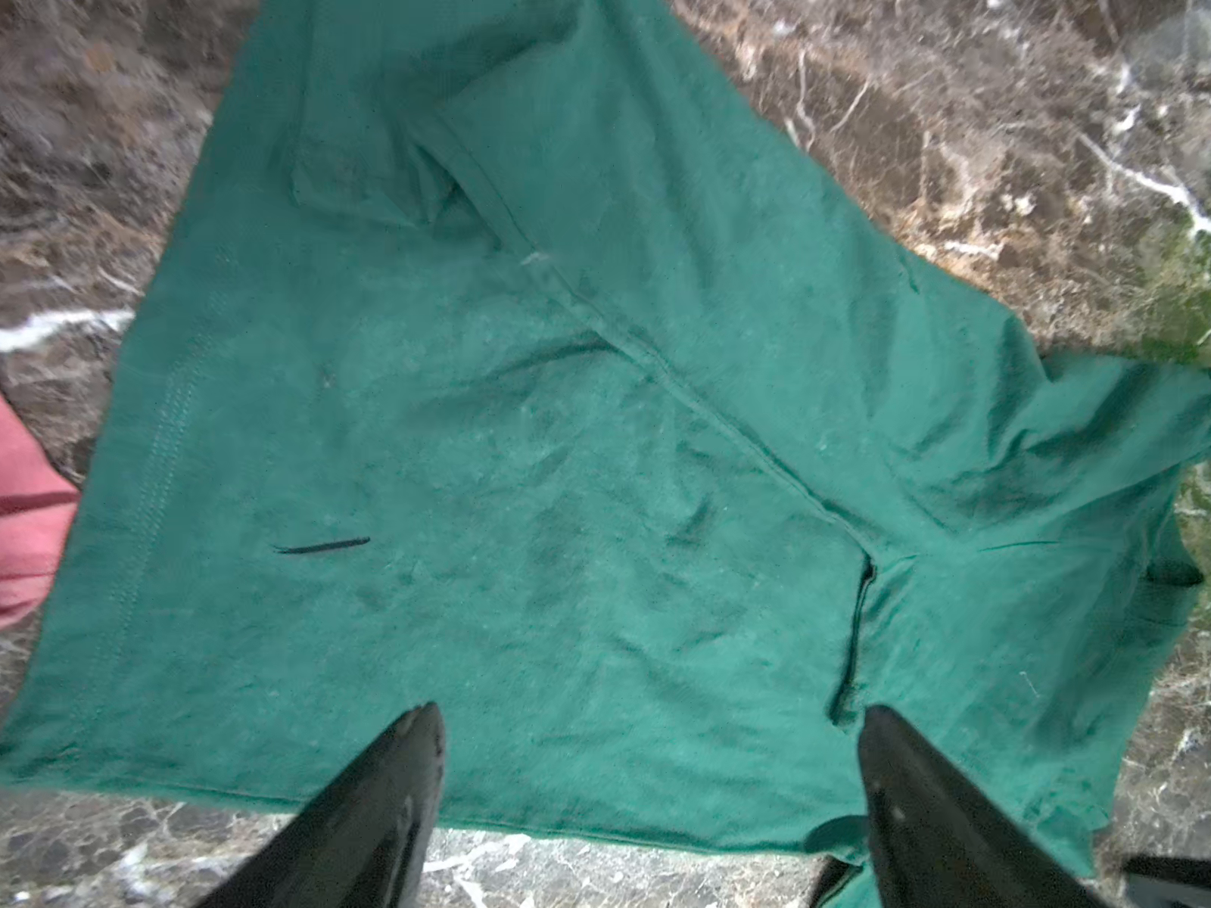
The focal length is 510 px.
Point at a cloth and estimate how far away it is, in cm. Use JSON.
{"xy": [683, 483], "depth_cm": 25.2}
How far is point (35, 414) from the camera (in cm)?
17.9
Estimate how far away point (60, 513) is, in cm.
18.1
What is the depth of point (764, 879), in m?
0.279
